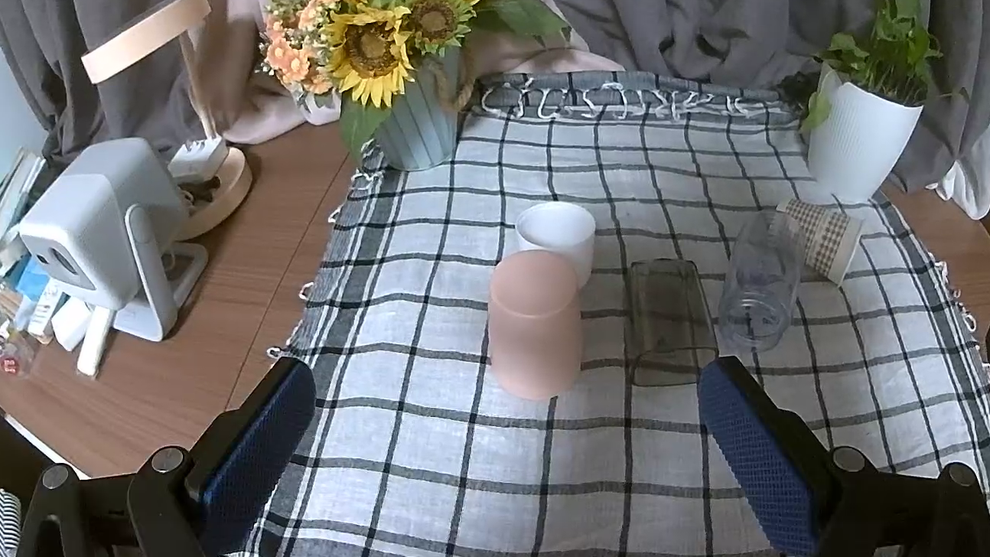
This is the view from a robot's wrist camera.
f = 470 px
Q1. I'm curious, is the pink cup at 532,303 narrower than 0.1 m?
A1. yep

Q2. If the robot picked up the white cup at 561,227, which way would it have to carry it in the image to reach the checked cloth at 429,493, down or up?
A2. down

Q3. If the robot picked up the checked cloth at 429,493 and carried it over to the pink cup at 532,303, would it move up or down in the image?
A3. up

